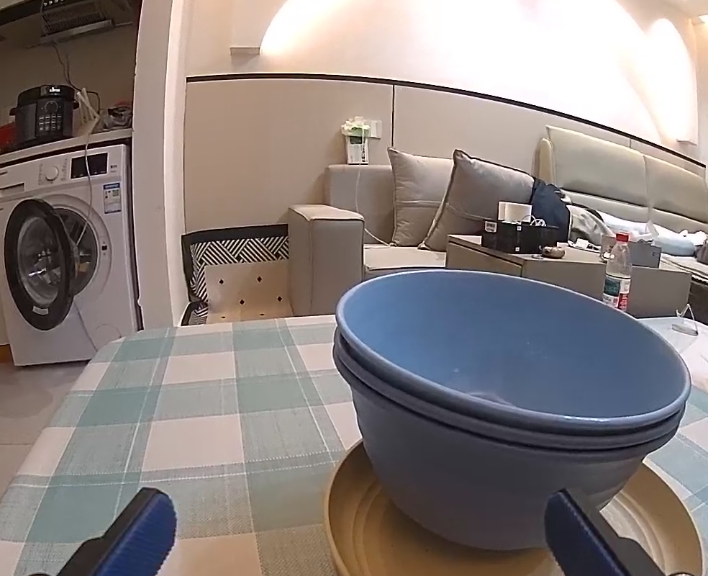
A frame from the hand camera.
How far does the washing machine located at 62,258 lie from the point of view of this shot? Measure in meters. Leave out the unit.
1.21
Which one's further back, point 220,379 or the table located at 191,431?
point 220,379
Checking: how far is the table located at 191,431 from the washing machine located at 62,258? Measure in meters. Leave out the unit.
1.23
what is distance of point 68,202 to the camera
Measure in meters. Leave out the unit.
1.37
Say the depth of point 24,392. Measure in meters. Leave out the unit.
1.27
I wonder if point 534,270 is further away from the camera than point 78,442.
yes
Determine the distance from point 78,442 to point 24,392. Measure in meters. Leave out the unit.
1.42
